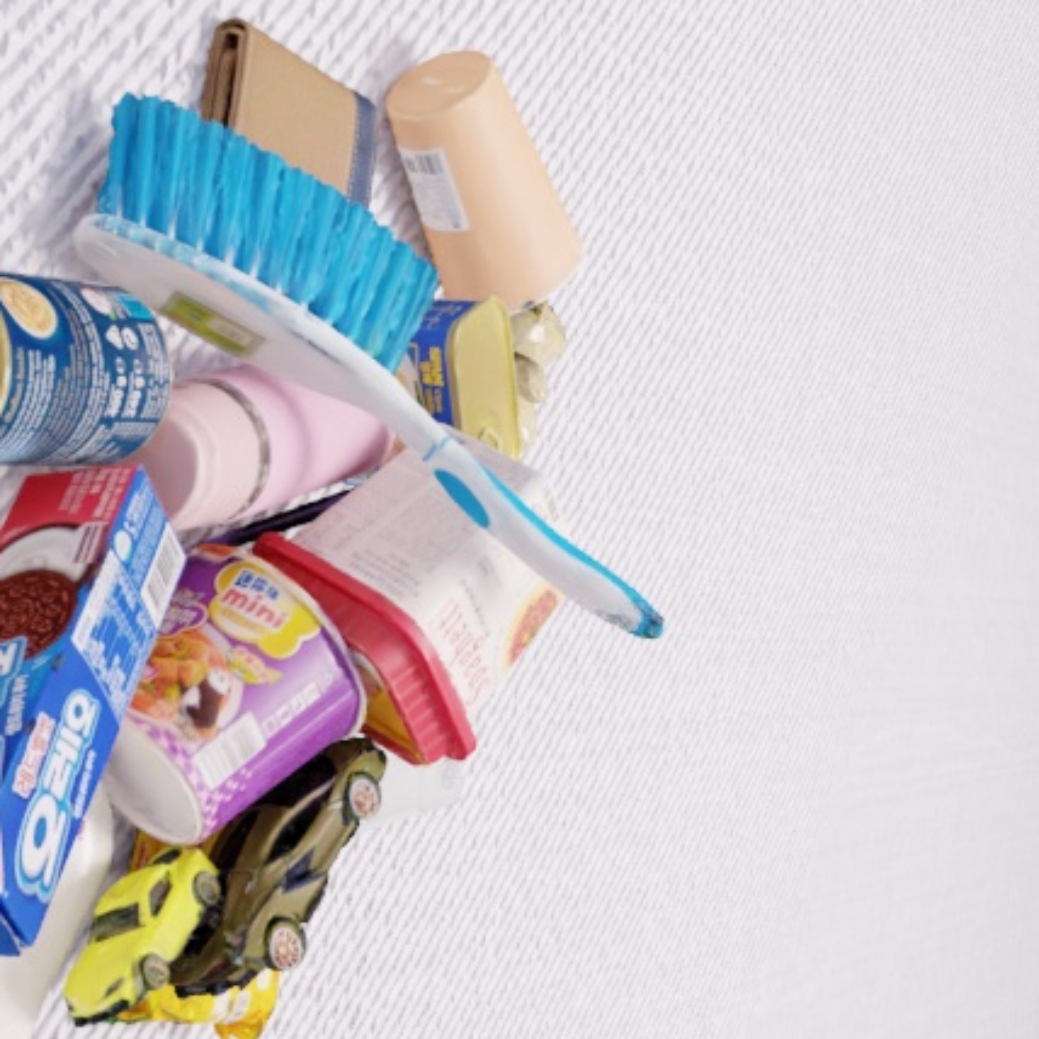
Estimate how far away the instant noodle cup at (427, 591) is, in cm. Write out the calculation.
Edge pixels: (327, 510), (475, 753)
Real span across the line of sight ≈ 13.2 cm
Span in pixels = √((475 - 327)² + (753 - 510)²) = 285 px
Focal length ≈ 2230 px
Depth = focal length × real span / span in pixels = 2230 × 13.2 / 285 = 103.3 cm
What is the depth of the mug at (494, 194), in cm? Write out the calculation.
Edge pixels: (433, 56), (523, 307)
Real span across the line of sight ≈ 13.9 cm
Span in pixels = √((523 - 433)² + (307 - 56)²) = 267 px
Depth = focal length × real span / span in pixels = 2230 × 13.9 / 267 = 116.1 cm
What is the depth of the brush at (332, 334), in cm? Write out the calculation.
Edge pixels: (79, 226), (661, 630)
Real span across the line of sight ≈ 30.5 cm
Span in pixels = √((661 - 79)² + (630 - 226)²) = 708 px
Depth = focal length × real span / span in pixels = 2230 × 30.5 / 708 = 96.1 cm
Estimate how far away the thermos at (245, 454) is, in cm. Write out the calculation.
Edge pixels: (156, 496), (369, 414)
Real span across the line of sight ≈ 10.3 cm
Span in pixels = √((369 - 156)² + (496 - 414)²) = 228 px
Depth = focal length × real span / span in pixels = 2230 × 10.3 / 228 = 100.7 cm
